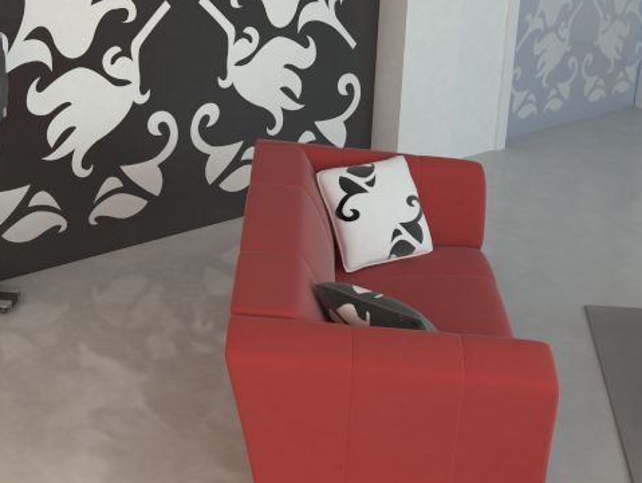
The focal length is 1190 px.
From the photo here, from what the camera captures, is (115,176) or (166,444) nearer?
(166,444)

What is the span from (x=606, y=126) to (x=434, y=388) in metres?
4.66

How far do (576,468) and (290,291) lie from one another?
124 cm

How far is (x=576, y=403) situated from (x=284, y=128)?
7.19 feet

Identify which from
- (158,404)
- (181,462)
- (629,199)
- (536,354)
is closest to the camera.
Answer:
(536,354)

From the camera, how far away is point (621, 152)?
7043 mm

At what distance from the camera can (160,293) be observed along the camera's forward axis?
5.06 meters

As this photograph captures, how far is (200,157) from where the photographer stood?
5.58 meters

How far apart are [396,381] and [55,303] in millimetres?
2149

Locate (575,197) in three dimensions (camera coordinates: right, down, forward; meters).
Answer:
(1.36, -0.23, 6.31)

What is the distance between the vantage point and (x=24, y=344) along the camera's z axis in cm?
462

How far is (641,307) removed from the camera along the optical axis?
5.12 metres

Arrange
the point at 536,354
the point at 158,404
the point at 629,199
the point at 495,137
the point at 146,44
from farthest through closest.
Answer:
1. the point at 495,137
2. the point at 629,199
3. the point at 146,44
4. the point at 158,404
5. the point at 536,354

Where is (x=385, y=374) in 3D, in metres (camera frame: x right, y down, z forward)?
(0.17, 0.36, 3.22)

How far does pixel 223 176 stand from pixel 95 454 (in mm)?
2032

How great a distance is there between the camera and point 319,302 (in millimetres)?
3641

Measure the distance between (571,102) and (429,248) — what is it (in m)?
3.26

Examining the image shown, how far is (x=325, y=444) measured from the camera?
335cm

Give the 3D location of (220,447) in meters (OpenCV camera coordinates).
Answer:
(-0.33, 0.69, 4.02)

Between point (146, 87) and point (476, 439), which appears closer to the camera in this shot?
point (476, 439)

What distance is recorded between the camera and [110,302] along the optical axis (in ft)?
16.3

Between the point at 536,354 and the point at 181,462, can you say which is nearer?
the point at 536,354

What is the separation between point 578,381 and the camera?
451cm
